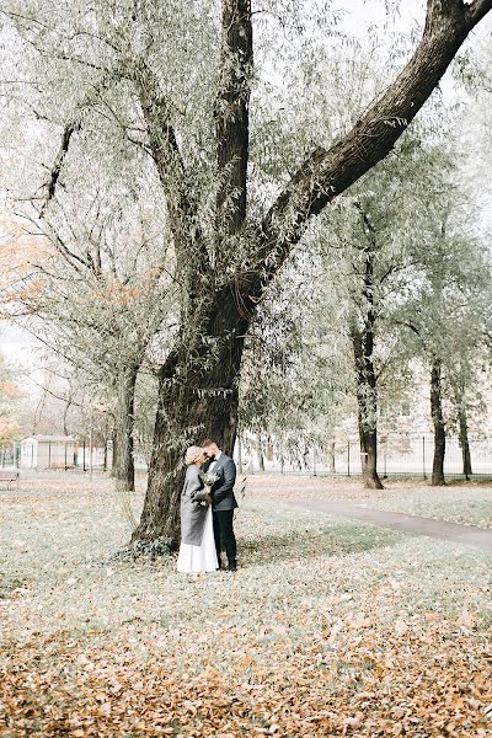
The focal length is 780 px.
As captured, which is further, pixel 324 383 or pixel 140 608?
pixel 324 383

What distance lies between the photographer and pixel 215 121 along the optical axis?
1109cm

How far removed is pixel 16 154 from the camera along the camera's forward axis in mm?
19141

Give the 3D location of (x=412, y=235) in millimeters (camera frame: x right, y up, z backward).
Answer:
(4734, 3791, -22219)

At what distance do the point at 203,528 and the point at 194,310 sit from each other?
9.84 ft

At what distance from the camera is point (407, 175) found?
14242 mm

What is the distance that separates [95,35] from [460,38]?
197 inches

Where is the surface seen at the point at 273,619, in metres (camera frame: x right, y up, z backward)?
(0.27, -2.48, -7.76)

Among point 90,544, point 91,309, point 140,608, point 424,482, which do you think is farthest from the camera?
point 424,482

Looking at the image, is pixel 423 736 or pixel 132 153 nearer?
pixel 423 736

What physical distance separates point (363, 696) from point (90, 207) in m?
12.7

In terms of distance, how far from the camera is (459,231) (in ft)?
93.0

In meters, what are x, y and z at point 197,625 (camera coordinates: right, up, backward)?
(-0.48, -2.51, -7.65)

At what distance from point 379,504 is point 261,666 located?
53.2ft

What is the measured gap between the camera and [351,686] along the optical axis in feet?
18.7

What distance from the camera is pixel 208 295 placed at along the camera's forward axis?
11.0m

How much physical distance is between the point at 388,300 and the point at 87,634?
20.7 meters

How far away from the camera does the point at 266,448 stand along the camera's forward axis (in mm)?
12172

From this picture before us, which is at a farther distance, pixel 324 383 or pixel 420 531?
pixel 420 531

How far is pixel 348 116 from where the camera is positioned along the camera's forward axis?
17.8 meters

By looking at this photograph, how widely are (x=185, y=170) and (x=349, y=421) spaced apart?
104 feet

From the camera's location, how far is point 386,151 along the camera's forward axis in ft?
35.2

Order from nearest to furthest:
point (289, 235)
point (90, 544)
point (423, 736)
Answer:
point (423, 736) → point (289, 235) → point (90, 544)
